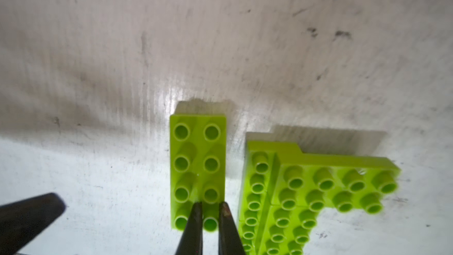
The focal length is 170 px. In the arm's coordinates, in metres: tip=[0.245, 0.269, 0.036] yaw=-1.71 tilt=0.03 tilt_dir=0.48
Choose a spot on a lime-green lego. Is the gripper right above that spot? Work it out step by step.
Lime-green lego: pixel (198, 133)
Where the gripper would land: (211, 211)
Offset right in the image: about -0.007 m
Offset up in the image: about 0.038 m
Image right, in the arm's axes = (cos(yaw), sin(yaw)) = (cos(-1.71), sin(-1.71)) = (-0.139, -0.990)
Image up, in the arm's axes = (-sin(yaw), cos(yaw)) = (0.990, -0.139)
Move = offset right * image right + offset up * image up = -0.007 * (-0.139, -0.990) + 0.038 * (0.990, -0.139) = (0.039, 0.002) m
Target = tip + move = (0.245, 0.269) + (0.039, 0.002) = (0.284, 0.271) m
Length of the move = sqrt(0.039^2 + 0.002^2) = 0.039 m
Lined up (within 0.02 m)? 0.039 >= 0.02, so no
